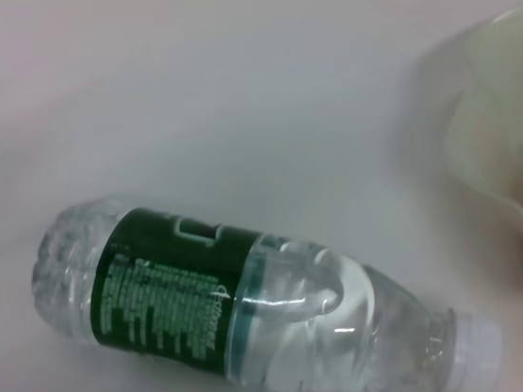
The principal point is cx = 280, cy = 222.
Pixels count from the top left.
Prompt: Where would the bottle be in the camera's coordinate system (x right, y down, z forward)? Give x, y, z in centimetres.
Response: [-0.3, 3.3, 20.6]

Prompt: where is the green label relative to the camera? answer as x, y, z in centimetres, using x right, y down, z forward.
Response: [-4.1, 1.7, 20.7]

